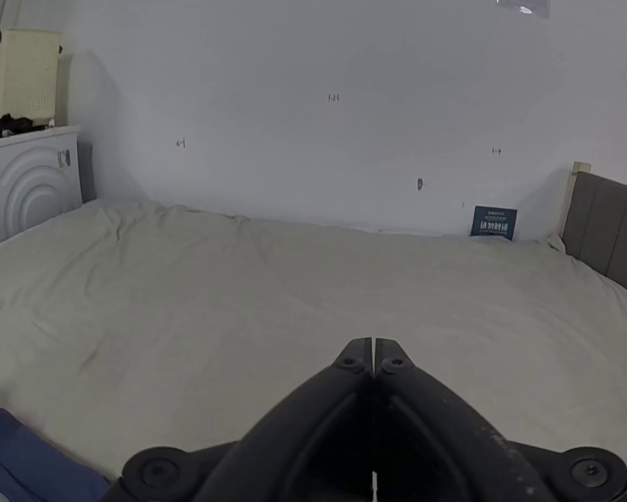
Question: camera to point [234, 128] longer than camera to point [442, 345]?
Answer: yes

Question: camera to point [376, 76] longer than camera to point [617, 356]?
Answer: yes

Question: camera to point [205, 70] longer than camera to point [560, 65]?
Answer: yes

